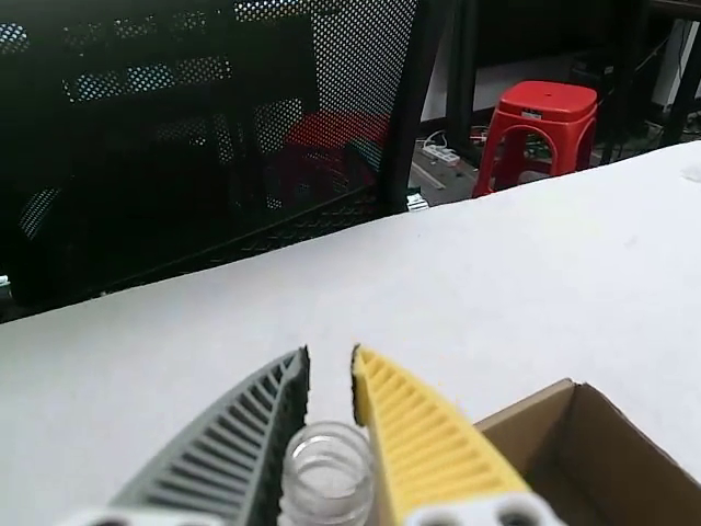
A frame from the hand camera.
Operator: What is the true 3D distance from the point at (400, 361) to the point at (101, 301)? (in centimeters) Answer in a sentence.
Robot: The direct distance between the point at (400, 361) and the point at (101, 301) works out to 21.5 cm.
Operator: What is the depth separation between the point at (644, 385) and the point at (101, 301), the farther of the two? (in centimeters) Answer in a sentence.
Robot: Taking the point at (644, 385) as the reference, the point at (101, 301) is farther away by 7.6 cm.
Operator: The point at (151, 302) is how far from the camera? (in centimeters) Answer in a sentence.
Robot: From where the picture was taken, the point at (151, 302) is about 34.6 cm away.
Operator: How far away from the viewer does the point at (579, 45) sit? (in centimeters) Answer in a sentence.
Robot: The point at (579, 45) sits 230.0 cm from the camera.
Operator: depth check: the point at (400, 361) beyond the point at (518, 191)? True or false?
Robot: False
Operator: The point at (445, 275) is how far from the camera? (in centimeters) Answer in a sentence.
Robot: From where the picture was taken, the point at (445, 275) is about 35.7 cm away.
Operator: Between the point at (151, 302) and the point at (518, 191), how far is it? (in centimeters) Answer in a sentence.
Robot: A straight line from the point at (518, 191) to the point at (151, 302) would be 32.4 cm long.
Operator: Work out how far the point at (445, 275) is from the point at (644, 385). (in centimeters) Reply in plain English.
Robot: Straight-line distance, the point at (445, 275) to the point at (644, 385): 13.9 cm.
